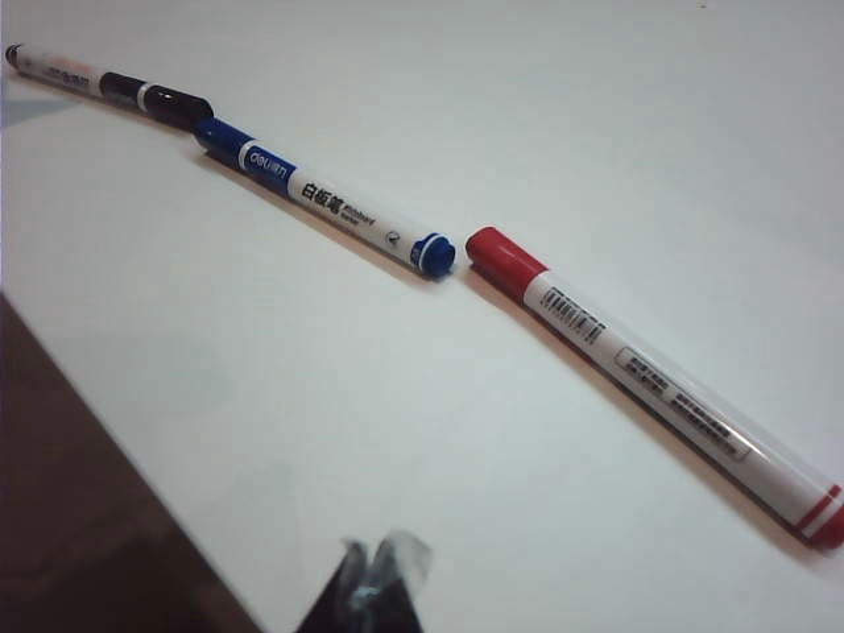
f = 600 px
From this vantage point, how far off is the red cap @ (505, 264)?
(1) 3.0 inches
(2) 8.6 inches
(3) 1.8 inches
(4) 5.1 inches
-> 2
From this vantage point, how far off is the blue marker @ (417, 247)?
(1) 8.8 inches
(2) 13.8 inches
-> 1
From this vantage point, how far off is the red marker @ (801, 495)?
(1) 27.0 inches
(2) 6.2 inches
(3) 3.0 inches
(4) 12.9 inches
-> 2
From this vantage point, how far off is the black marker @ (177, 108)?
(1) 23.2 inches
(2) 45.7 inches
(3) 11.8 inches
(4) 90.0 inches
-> 3
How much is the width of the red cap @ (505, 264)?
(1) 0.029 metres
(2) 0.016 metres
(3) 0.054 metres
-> 2
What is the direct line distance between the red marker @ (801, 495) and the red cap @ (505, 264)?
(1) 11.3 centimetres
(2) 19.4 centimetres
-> 1
